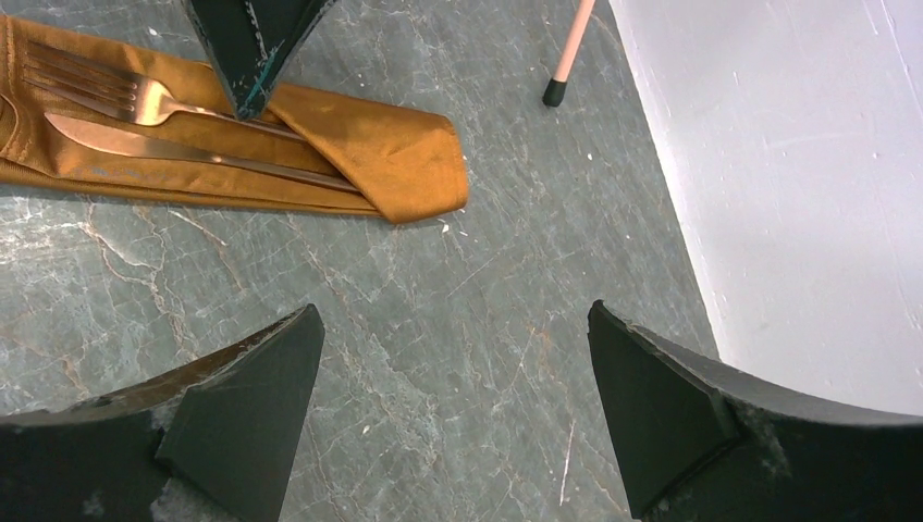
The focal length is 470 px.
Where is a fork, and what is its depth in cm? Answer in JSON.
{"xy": [133, 98], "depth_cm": 24.3}
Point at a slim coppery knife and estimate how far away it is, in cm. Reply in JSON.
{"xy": [110, 140], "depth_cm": 23.5}
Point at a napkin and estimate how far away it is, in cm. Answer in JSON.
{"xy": [385, 146], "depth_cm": 32.1}
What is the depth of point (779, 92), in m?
0.518
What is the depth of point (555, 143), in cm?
47.7
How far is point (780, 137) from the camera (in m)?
0.525
